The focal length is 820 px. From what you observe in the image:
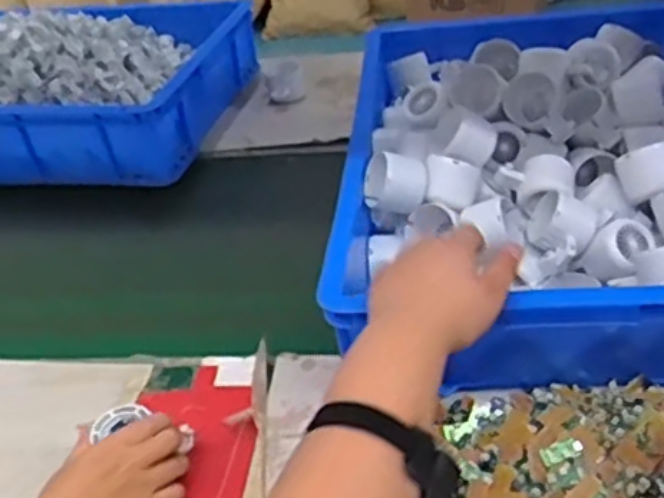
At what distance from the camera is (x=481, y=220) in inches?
31.31

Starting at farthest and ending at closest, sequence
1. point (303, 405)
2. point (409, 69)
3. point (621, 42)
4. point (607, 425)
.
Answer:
point (409, 69), point (621, 42), point (303, 405), point (607, 425)

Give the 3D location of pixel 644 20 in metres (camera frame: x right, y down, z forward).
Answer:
(0.397, -0.290, 1.042)

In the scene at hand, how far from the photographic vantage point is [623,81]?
89.9 cm

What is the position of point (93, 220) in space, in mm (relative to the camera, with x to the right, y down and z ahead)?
(-328, -39, 1143)

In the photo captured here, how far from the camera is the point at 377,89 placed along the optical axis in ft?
3.60

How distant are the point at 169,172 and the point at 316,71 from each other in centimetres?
36.9

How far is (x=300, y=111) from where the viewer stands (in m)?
1.25

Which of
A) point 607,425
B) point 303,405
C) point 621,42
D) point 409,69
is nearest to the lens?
point 607,425

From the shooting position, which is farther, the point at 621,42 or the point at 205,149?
the point at 205,149

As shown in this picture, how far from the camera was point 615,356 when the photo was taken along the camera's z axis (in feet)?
2.38

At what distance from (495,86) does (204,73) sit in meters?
0.47

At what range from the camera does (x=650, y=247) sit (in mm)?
761

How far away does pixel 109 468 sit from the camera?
66.8cm

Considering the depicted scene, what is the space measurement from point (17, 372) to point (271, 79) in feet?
2.19

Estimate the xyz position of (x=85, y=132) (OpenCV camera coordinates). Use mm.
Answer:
(-327, -154, 1101)

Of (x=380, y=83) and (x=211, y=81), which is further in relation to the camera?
(x=211, y=81)

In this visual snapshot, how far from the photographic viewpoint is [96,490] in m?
0.65

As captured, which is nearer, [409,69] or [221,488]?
[221,488]

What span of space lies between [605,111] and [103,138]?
0.64 meters

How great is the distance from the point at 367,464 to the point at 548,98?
0.54m

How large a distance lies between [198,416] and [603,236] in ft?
1.37

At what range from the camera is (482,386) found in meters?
0.75
